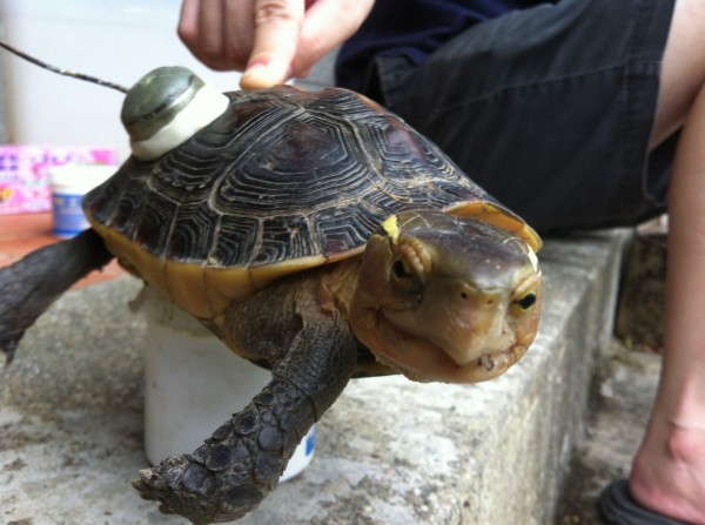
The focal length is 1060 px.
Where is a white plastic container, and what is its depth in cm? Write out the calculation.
Position in the image: (195, 384)
Edge pixels: (139, 300), (282, 480)
Size in pixels = √((282 − 139)² + (480 − 300)²) = 230 px
Physical size ≈ 8.9 cm
Depth = focal length × physical size / size in pixels = 1060 × 8.9 / 230 = 41.0 cm
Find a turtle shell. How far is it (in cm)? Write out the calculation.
Position in the image: (274, 195)
Edge pixels: (98, 230), (443, 156)
Size in pixels = √((443 − 98)² + (230 − 156)²) = 353 px
Physical size ≈ 13.1 cm
Depth = focal length × physical size / size in pixels = 1060 × 13.1 / 353 = 39.3 cm
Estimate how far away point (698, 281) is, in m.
0.56
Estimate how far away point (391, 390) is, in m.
0.52
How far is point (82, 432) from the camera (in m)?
0.45
